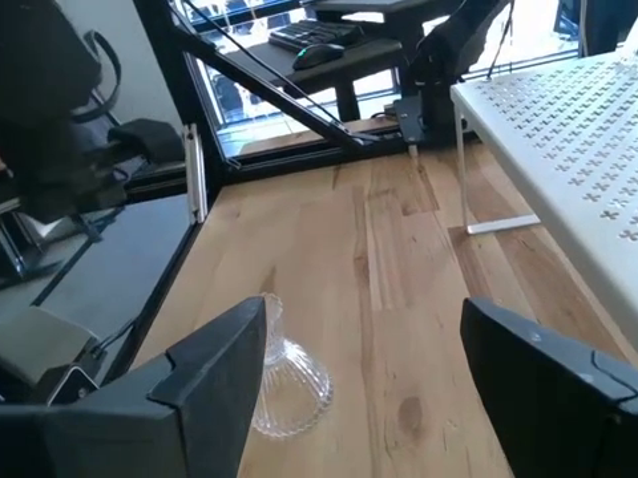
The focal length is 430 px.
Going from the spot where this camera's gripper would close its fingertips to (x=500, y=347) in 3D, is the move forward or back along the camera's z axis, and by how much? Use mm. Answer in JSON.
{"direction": "back", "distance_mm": 24}

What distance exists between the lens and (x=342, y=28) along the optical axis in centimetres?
115.9

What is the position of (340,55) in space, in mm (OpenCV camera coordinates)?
(53, -441, 1030)

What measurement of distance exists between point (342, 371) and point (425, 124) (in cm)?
44.3

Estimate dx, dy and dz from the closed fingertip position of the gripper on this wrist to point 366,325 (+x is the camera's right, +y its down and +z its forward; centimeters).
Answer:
(2.8, 5.8, 27.0)

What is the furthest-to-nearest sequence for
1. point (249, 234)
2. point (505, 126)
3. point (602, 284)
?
point (249, 234) > point (505, 126) > point (602, 284)

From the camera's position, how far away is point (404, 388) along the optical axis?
1.039 ft

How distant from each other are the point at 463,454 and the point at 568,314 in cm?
14.9

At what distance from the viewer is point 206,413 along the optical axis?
6.8 cm

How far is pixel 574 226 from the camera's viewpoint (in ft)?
0.603

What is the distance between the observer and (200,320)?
439 mm

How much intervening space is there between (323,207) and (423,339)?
0.269 metres

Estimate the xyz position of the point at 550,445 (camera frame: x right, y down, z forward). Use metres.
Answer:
(0.039, 0.034, 0.070)

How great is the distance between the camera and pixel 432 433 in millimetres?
283

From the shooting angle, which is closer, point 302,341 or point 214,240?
point 302,341

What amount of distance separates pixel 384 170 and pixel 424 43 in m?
0.179

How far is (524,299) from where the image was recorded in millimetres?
360

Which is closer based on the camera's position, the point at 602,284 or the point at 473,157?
the point at 602,284

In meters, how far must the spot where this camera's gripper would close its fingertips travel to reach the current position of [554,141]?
0.206

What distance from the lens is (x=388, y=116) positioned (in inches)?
30.37

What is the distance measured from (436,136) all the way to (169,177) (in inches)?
17.94

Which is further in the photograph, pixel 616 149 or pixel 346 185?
pixel 346 185

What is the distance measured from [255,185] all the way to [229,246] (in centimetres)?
17.1

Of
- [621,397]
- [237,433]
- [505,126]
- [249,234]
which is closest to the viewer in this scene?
[621,397]

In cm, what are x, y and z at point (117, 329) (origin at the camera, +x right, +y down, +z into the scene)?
(-20.6, 9.3, 44.4)

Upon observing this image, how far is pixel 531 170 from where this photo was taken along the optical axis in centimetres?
23.0

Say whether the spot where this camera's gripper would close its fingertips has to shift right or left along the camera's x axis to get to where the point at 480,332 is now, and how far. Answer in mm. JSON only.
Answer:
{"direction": "right", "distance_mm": 22}
